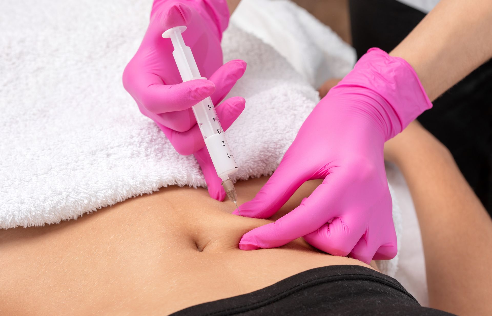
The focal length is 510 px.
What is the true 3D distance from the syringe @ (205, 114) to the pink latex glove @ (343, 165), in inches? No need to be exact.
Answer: Approximately 5 inches.
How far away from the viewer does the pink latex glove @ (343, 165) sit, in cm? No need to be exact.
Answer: I'd say 43 centimeters.
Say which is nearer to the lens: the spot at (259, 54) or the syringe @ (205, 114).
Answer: It looks like the syringe @ (205, 114) is nearer.
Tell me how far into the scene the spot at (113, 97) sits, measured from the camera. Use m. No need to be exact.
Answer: Around 0.54 meters.
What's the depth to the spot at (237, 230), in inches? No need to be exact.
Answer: It's about 17 inches away.
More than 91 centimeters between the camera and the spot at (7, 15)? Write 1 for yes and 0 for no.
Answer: 0
